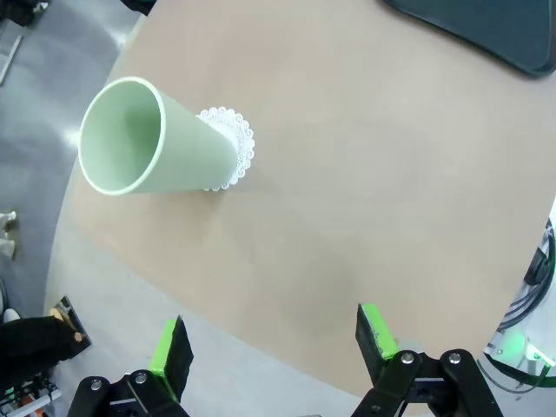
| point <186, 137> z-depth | 212 millimeters |
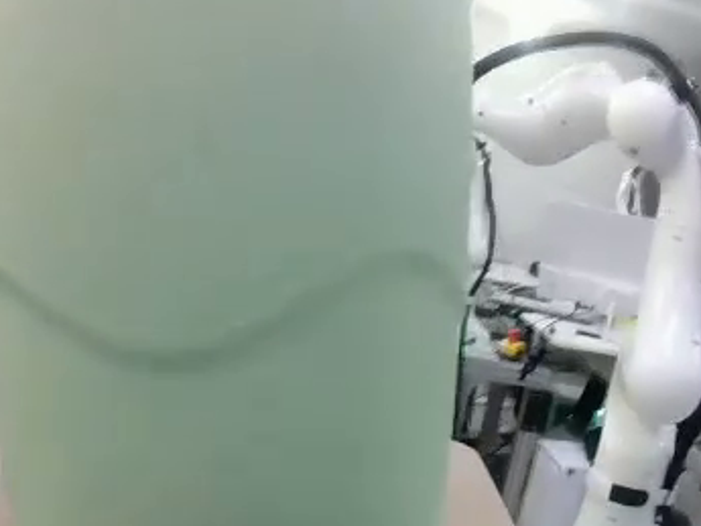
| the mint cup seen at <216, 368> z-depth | 69 millimeters |
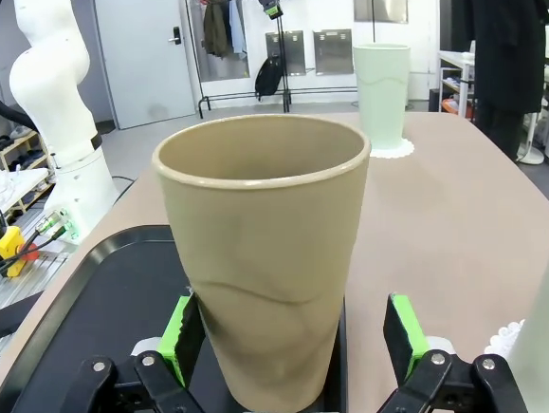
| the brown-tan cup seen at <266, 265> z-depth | 113 millimeters |
